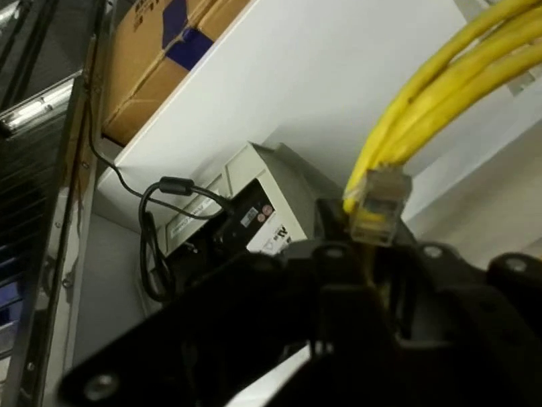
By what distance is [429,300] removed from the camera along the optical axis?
0.387 ft

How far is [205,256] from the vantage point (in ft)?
1.756

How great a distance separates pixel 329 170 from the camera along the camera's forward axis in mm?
622

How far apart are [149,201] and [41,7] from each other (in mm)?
808

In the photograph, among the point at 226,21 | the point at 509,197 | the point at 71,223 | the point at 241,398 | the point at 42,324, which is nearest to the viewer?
the point at 509,197

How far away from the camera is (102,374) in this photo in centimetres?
8.4

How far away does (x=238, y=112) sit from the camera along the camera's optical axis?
1.805ft

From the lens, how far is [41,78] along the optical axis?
81.2cm

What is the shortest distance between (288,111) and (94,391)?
1.641 feet

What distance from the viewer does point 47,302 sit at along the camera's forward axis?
0.426m

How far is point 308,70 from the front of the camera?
531 mm

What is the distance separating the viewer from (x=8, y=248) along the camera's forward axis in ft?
1.668

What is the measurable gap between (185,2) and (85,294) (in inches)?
15.17

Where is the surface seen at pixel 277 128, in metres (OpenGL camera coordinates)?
(0.007, 0.087, -0.571)

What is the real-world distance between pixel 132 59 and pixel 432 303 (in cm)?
68.1

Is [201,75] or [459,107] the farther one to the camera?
[201,75]

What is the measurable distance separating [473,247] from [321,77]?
33.6cm

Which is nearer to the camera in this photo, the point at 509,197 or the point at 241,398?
the point at 509,197

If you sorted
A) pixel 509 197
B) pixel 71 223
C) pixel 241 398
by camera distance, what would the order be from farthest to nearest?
1. pixel 71 223
2. pixel 241 398
3. pixel 509 197

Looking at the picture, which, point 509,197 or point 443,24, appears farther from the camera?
point 443,24

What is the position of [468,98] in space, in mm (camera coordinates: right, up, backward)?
(55, 29, -139)

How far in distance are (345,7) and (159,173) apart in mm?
277

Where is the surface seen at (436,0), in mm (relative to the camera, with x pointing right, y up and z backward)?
(167, 205, -499)
